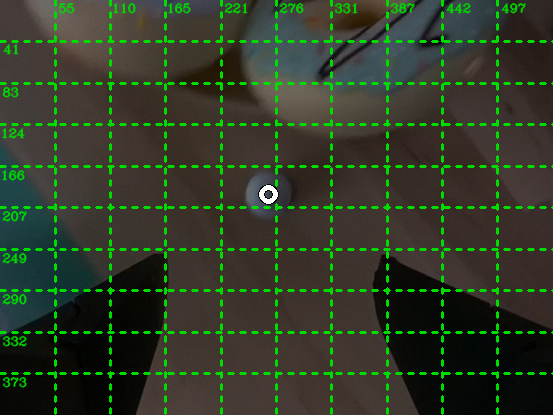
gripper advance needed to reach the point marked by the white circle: 0.032 metres.
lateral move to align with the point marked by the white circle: Left: 0.001 metres.
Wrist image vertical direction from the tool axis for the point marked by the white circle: Up.
